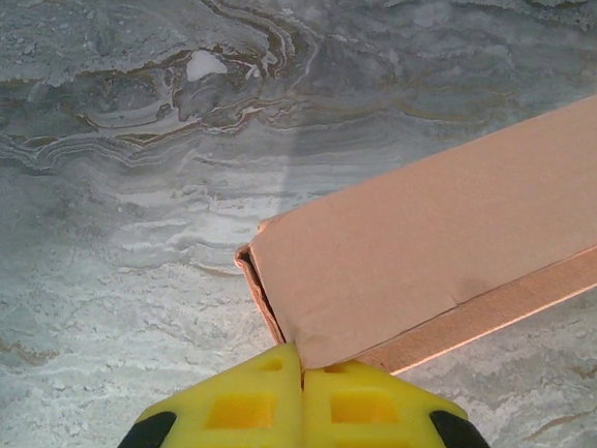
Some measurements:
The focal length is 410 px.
Tell me the distance from the viewpoint to the spot at pixel (x=572, y=123). (Unit: mm) A rough figure will do. Tell me briefly.
Answer: The spot at pixel (x=572, y=123) sits about 119 mm away.
Which is nearer to us in this shot, the spot at pixel (x=435, y=330) or the spot at pixel (x=403, y=28)? Tell me briefly.
Answer: The closer one is the spot at pixel (x=435, y=330).
What is the depth value of the spot at pixel (x=312, y=213) (mm)? A rough figure will do. Tell me briefly.
Answer: Close to 114 mm.
Can you tell me whether the spot at pixel (x=500, y=404) or the spot at pixel (x=369, y=79) is closer to the camera? Tell me briefly.
Answer: The spot at pixel (x=500, y=404).
Is the spot at pixel (x=59, y=237) out past 310 mm from the camera? (yes/no)
Answer: No.
Distance of the spot at pixel (x=312, y=213) relative to the spot at pixel (x=500, y=404) (mm)? A rough figure will do. Tell me briefly.
Answer: Straight line: 148 mm.
